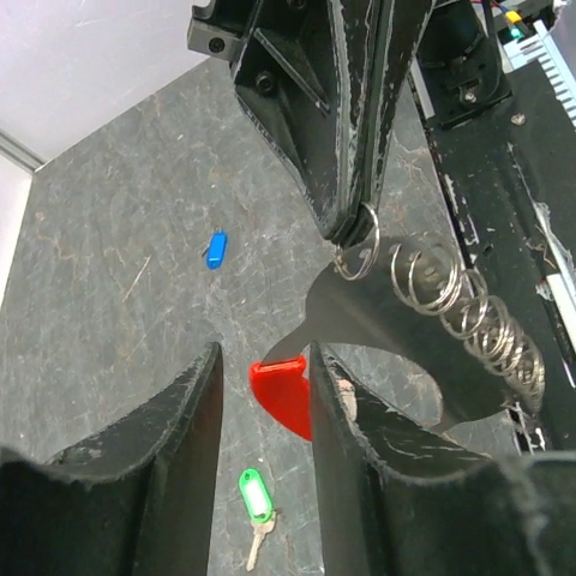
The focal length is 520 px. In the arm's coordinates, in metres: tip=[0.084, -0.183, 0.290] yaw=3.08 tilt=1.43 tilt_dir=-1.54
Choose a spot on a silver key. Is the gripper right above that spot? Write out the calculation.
Silver key: at (261, 528)
Spot straight below the gripper: (493, 487)
Gap right in the picture: about -0.191 m
Gap up in the picture: about -0.016 m
Picture right, in the arm's axes = (cos(yaw), sin(yaw)) = (cos(3.08), sin(3.08)) = (-0.998, 0.062)
Picture up, in the arm's axes = (-sin(yaw), cos(yaw)) = (-0.062, -0.998)
Move = gap right * picture right + gap up * picture up = -0.191 * (-0.998, 0.062) + (-0.016) * (-0.062, -0.998) = (0.192, 0.004) m
Target = tip + move = (0.084, -0.183) + (0.192, 0.004) = (0.276, -0.179) m
Distance to move = sqrt(0.192^2 + 0.004^2) = 0.192 m
Lined up (within 0.02 m)? 0.192 >= 0.02, so no
